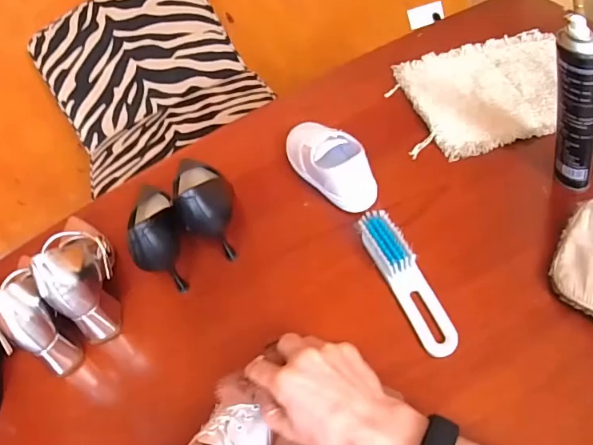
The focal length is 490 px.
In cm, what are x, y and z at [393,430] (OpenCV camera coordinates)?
(7.2, 13.1, 30.3)

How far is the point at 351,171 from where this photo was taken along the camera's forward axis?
1.833 ft

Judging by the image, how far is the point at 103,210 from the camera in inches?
27.76

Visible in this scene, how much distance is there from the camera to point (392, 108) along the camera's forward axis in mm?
681

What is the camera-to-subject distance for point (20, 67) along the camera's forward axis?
149.6 cm

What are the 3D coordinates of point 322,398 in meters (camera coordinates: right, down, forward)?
(0.022, 0.116, 0.319)

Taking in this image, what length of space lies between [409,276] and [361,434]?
0.695ft

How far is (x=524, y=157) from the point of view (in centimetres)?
55.9

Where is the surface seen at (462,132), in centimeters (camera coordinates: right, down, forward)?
(22.1, -11.8, 60.6)

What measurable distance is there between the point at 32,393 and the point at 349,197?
1.609 feet

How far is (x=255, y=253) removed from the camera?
57.8cm

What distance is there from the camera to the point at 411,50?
0.754m

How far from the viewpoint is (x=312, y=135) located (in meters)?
0.623

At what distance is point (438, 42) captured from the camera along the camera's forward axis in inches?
29.50
